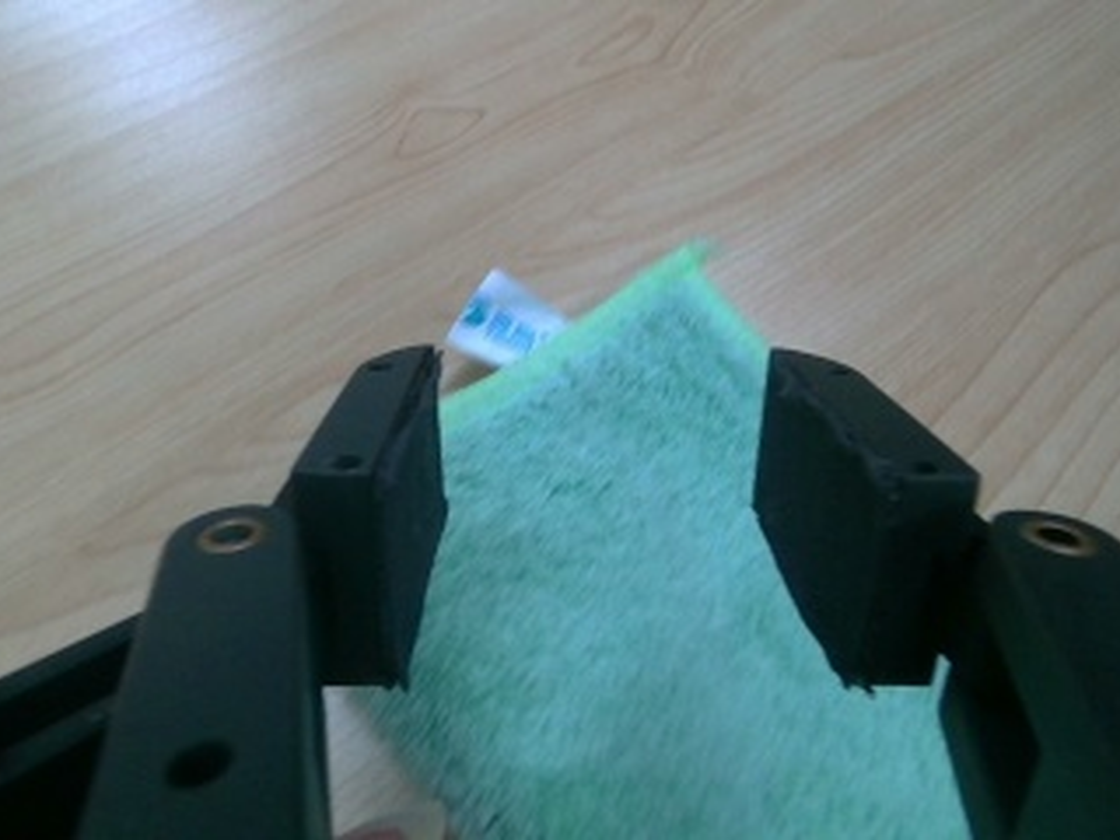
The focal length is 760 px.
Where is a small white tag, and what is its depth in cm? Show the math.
Location: (509, 323)
Edges: (484, 359), (531, 294)
Span in the image = sqrt((531 - 484)**2 + (359 - 294)**2) = 80 px
Real span ~ 1.9 cm
Depth = focal length * real span / span in the image = 760 * 1.9 / 80 = 18.1 cm
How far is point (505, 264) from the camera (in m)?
0.200
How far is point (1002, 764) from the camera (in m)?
0.066
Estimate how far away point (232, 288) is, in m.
0.188
